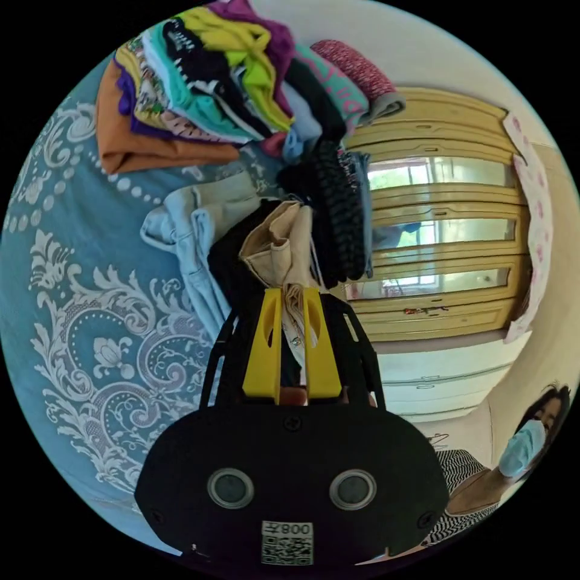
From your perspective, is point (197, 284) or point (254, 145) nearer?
point (197, 284)

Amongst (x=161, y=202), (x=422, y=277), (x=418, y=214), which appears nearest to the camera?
(x=161, y=202)

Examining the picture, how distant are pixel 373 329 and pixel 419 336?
573 millimetres

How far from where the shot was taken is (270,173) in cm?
57.8

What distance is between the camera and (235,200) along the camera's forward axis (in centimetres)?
32.5

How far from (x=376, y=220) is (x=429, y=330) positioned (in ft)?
4.446

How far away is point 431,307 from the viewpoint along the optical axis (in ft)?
4.574

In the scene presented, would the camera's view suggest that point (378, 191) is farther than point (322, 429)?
Yes

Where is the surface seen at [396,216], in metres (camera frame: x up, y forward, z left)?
(0.640, 1.130, -0.821)

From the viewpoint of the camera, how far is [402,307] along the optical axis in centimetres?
156.5

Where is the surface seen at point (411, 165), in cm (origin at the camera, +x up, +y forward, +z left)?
(97.0, 84.2, -87.5)

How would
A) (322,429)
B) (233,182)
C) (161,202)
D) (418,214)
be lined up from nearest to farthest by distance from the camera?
1. (322,429)
2. (161,202)
3. (233,182)
4. (418,214)

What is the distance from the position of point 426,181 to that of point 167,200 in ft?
5.076

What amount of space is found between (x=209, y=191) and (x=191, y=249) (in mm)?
133

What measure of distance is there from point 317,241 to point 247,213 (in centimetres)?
38.5

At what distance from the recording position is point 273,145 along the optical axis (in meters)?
0.493

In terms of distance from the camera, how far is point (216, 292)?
0.833 ft

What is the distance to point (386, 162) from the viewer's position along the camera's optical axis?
0.910 m

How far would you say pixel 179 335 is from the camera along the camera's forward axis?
0.829ft

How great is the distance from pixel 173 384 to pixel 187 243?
232 millimetres

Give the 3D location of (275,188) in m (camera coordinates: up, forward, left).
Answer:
(0.439, 0.608, 0.072)

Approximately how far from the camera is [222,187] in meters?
0.305

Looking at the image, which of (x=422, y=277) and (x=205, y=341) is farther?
(x=422, y=277)
